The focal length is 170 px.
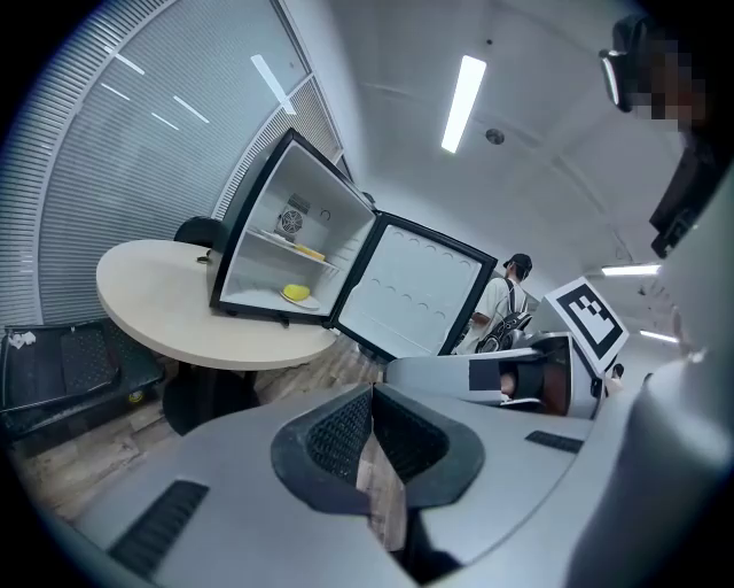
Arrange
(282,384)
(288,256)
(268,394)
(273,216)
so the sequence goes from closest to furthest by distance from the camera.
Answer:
(273,216) → (288,256) → (268,394) → (282,384)

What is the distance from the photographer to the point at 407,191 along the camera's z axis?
10.022 feet

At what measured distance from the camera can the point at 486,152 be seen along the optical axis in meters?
2.213

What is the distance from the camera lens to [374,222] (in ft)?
1.954

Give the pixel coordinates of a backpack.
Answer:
[501,334]

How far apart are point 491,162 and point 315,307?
379.9 centimetres

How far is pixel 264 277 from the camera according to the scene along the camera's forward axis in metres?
0.590

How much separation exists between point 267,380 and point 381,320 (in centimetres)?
103.8

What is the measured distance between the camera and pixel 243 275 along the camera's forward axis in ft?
1.725

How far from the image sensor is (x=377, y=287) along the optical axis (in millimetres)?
577

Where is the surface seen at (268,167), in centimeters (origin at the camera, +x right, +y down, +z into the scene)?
(-21.9, -28.2, 29.6)

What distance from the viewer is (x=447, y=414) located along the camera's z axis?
0.208 ft

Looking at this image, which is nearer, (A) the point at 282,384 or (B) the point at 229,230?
(B) the point at 229,230

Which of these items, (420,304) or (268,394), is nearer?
(420,304)

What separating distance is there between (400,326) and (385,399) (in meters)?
0.463

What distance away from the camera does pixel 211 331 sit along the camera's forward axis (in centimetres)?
29.4

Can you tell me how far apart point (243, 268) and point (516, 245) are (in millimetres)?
3955

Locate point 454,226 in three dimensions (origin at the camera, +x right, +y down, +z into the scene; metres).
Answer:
(1.631, -1.317, 2.981)
